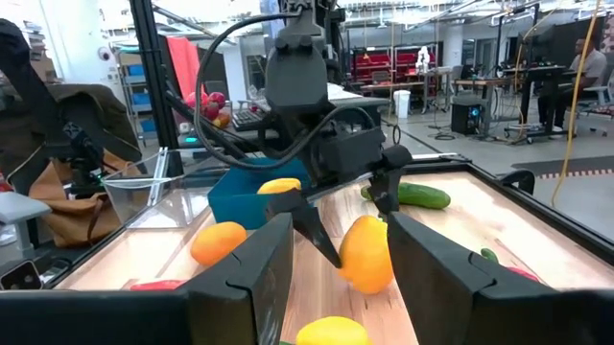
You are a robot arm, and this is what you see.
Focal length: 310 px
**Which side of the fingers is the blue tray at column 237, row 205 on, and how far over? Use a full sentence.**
To line the gripper up with the blue tray at column 237, row 205, it needs to move 5.4 inches to the left.

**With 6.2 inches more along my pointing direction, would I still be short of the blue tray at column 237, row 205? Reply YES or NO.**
YES.

